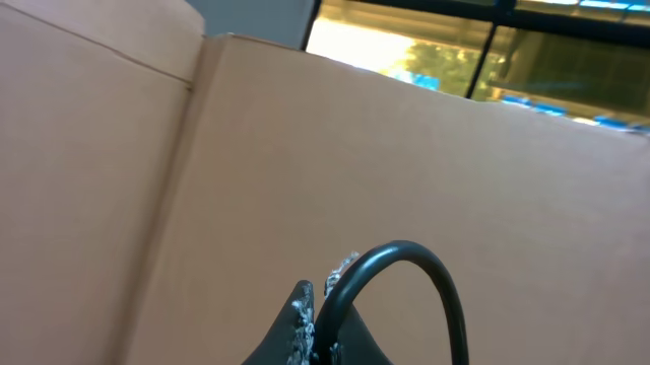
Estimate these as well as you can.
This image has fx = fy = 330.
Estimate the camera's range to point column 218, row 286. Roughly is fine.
Approximately 58 centimetres.
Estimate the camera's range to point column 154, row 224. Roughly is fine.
Approximately 63 centimetres.
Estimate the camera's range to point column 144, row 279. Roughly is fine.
Approximately 64 centimetres.
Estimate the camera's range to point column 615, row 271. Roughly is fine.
Approximately 37 centimetres.
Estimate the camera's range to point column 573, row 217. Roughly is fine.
Approximately 38 centimetres.
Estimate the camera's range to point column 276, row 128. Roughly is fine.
Approximately 53 centimetres.
